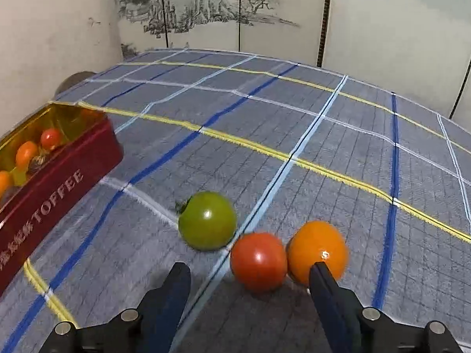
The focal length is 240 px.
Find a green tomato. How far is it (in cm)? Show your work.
Pixel: (207, 220)
Opposite edges: (206, 190), (208, 251)
Span in pixels = sqrt((208 - 206)^2 + (251 - 190)^2) = 61 px
Actual span: about 3.8 cm
Distance = focal length * actual span / span in pixels = 240 * 3.8 / 61 = 15.0 cm
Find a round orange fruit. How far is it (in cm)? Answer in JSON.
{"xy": [316, 252], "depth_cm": 12.7}
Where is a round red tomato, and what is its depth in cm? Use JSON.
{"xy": [259, 261], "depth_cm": 12.7}
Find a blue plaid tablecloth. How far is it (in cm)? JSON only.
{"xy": [368, 181], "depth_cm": 21.0}
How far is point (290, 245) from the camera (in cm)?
13.8
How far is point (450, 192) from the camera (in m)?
0.206
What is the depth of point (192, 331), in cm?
12.3
